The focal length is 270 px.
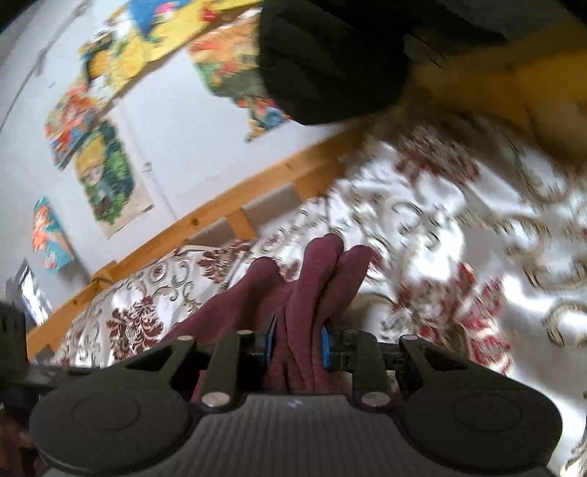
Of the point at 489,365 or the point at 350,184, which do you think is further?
the point at 350,184

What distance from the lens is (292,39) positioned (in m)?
0.286

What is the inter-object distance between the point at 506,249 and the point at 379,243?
178 millimetres

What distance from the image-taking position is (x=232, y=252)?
638 millimetres

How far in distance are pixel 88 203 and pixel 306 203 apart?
2.539 ft

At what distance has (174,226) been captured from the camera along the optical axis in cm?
68.7

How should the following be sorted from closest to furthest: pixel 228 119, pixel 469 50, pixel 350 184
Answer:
pixel 469 50, pixel 350 184, pixel 228 119

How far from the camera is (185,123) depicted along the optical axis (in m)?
0.645

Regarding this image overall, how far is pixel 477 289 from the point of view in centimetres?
17.4

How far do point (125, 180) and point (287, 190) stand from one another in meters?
0.526

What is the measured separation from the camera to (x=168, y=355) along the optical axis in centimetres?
8.0

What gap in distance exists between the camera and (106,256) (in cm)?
81.5

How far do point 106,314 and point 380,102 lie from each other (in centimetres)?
71.5

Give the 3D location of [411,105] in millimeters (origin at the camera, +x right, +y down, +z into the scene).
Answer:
(216, -285, 430)

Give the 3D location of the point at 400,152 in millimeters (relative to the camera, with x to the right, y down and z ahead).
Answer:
(159, -159, 380)

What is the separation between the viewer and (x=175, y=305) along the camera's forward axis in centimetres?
58.1

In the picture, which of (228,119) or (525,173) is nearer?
(525,173)

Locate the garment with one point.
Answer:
(311,290)
